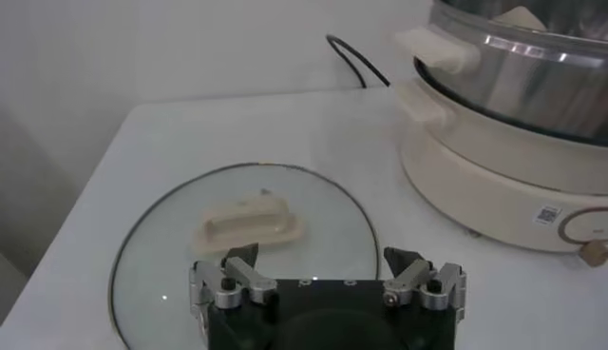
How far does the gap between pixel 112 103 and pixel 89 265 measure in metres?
0.36

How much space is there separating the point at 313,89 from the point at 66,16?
0.43 metres

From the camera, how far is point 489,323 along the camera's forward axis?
29.6 centimetres

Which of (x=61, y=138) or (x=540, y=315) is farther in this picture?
(x=61, y=138)

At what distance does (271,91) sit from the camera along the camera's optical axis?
24.66 inches

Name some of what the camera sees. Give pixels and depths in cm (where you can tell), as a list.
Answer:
- steamer (513,87): 26.9 cm
- glass lid (142,275)
- bun (521,16): 37.0 cm

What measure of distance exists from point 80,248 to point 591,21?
2.223 feet

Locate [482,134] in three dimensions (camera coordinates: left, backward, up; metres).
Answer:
(-0.174, -0.306, 0.041)

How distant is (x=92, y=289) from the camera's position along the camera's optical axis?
0.32 metres

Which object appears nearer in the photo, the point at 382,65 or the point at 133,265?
the point at 133,265

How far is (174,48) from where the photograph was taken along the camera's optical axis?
54.6 centimetres

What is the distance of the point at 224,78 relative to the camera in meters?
0.59

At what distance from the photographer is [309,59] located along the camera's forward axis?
59.7 centimetres

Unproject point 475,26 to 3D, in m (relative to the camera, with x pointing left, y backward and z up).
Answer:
(-0.151, -0.274, 0.133)

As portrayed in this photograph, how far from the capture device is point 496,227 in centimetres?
34.8

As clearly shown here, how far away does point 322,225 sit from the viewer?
1.235ft

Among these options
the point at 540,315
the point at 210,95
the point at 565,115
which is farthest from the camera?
the point at 210,95

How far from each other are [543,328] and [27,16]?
2.593 ft
